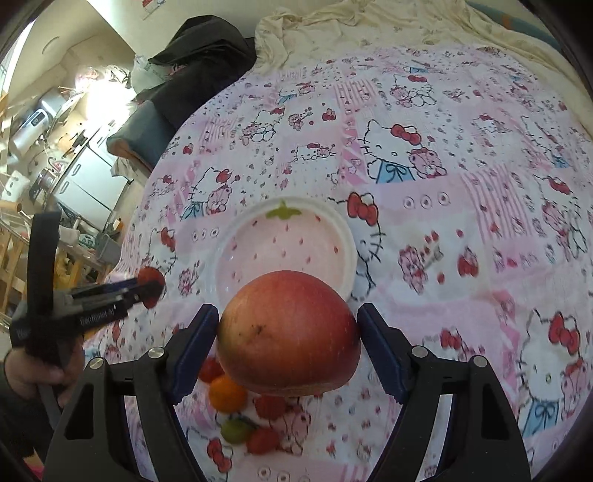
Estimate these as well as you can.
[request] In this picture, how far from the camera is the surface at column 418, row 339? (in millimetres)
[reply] About 173 mm from the camera.
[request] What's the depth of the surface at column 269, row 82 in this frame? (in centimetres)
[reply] It's about 60.4 cm away.
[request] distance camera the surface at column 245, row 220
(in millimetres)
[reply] The depth is 325 mm.
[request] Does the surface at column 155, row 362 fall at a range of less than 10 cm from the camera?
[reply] yes
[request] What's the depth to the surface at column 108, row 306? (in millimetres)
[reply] That's 136 mm.
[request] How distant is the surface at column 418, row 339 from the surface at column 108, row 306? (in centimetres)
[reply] Somewhere around 26.8 cm.
